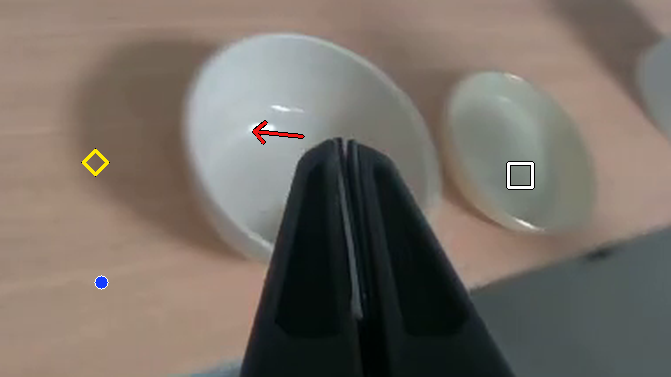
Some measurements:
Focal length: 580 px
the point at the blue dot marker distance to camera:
31 centimetres
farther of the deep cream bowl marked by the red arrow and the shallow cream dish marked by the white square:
the shallow cream dish
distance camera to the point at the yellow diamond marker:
33 centimetres
